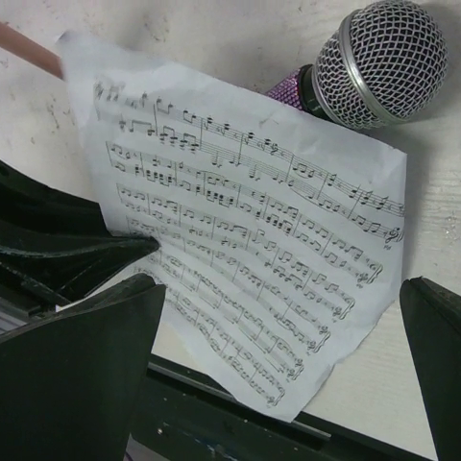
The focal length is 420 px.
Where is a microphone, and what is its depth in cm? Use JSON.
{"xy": [371, 82], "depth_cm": 16.3}
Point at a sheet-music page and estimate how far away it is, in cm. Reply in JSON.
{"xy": [261, 189], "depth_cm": 23.8}
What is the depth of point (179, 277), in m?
0.36
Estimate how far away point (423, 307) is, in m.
0.13
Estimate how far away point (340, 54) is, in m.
0.17
